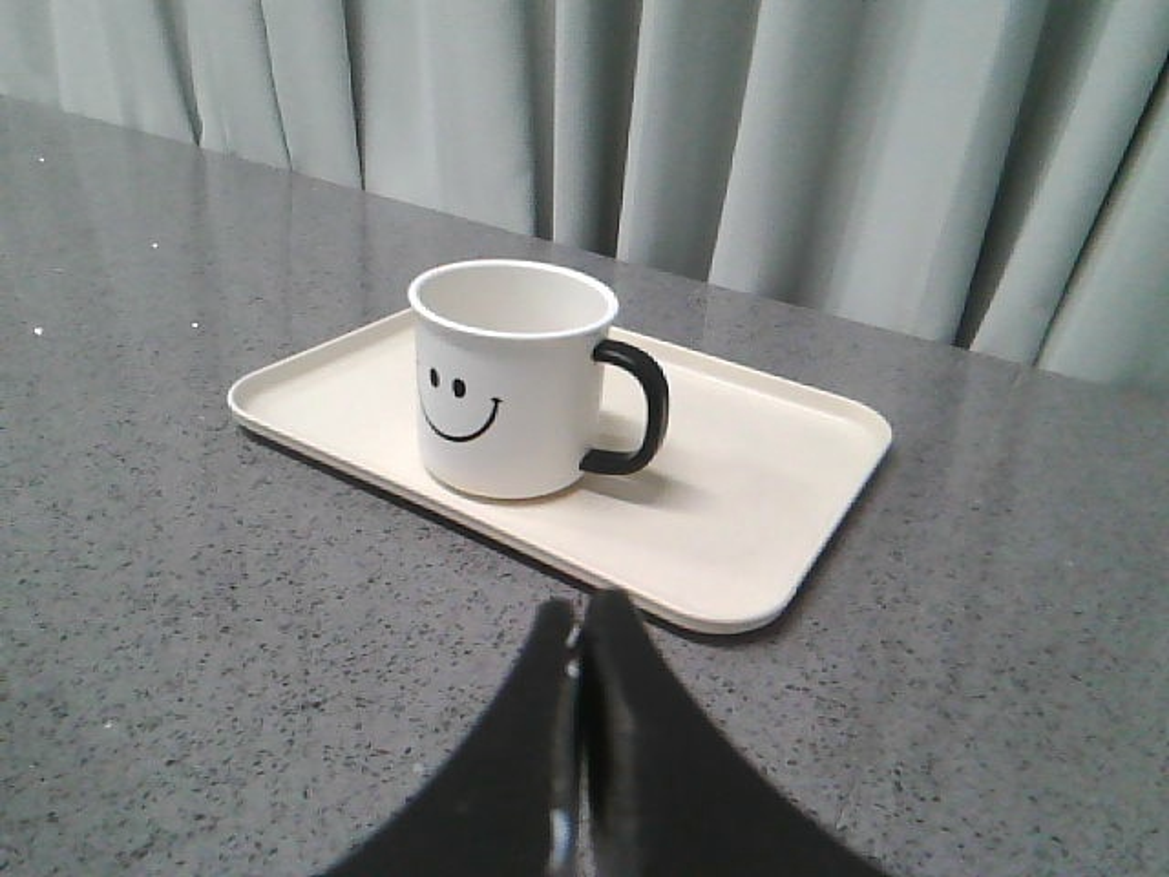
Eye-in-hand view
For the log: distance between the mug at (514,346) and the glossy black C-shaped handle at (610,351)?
Approximately 1.8 in
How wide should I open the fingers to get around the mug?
Approximately 4.2 in
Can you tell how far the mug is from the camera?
Approximately 14.4 in
